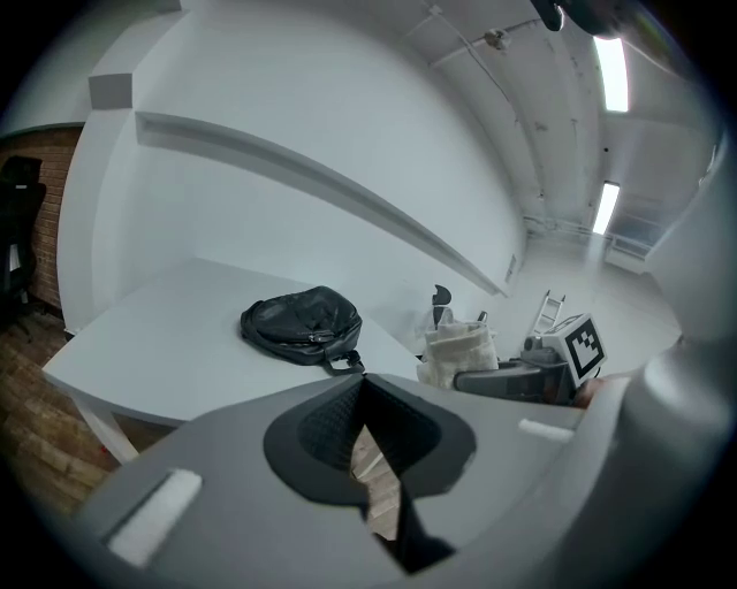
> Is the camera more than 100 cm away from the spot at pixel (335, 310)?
No
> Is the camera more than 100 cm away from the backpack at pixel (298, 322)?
No
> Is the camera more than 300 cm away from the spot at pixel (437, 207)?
No
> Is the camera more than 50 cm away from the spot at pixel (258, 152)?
Yes
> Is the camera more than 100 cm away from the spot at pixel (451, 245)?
Yes
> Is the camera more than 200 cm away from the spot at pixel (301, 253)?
No
